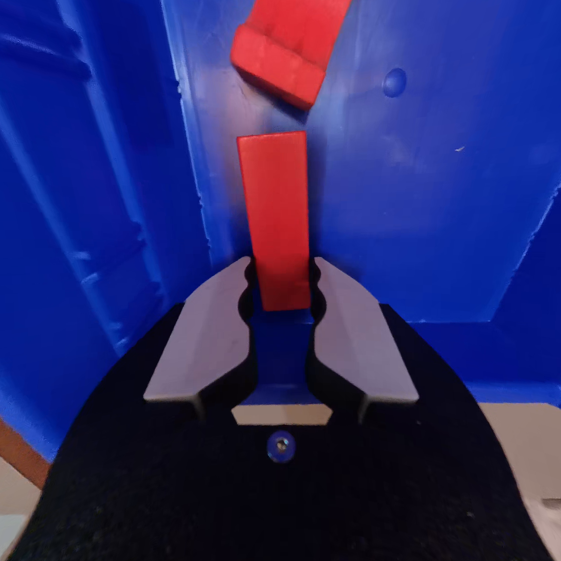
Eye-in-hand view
(1) How far does the camera sit from point (x=535, y=216) (cm)? Answer in a sentence.
Solution: In this image, the depth of point (x=535, y=216) is roughly 12.8 centimeters.
(2) How far does the camera sit from point (x=243, y=259) (cm)? Answer in a sentence.
Solution: In this image, the depth of point (x=243, y=259) is roughly 12.0 centimeters.
(3) How far does the camera sit from point (x=522, y=418) (cm)? Answer in a sentence.
Solution: In this image, the depth of point (x=522, y=418) is roughly 22.6 centimeters.
(4) How far does the camera sit from point (x=443, y=376) (cm)? Answer in a sentence.
Solution: In this image, the depth of point (x=443, y=376) is roughly 6.6 centimeters.
(5) How far does the camera sit from point (x=137, y=104) (cm)? Answer in a sentence.
Solution: In this image, the depth of point (x=137, y=104) is roughly 8.0 centimeters.
(6) How far does the camera sit from point (x=510, y=424) (cm)? Answer in a sentence.
Solution: In this image, the depth of point (x=510, y=424) is roughly 23.1 centimeters.
(7) Tell me the distance between the camera and point (x=73, y=379). Report lengths in cm. Answer in a sentence.
Solution: The camera's distance to point (x=73, y=379) comes out to 6.3 centimeters.
(8) Estimate how far point (x=522, y=418) lies from point (x=443, y=376) in the physical scene. Report lengths in cm. Answer in a sentence.
Solution: As the crow flies, point (x=443, y=376) to point (x=522, y=418) is 26.5 centimeters.
